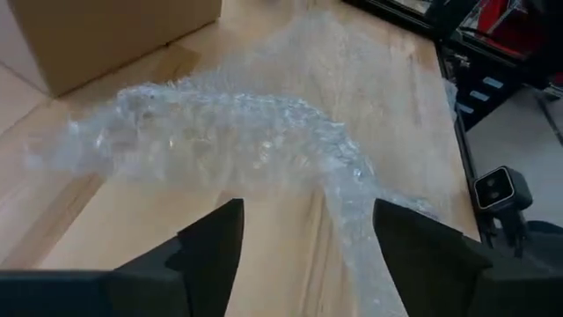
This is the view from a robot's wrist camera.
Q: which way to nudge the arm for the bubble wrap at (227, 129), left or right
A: left
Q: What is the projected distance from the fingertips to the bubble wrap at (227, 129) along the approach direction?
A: 20.9 cm
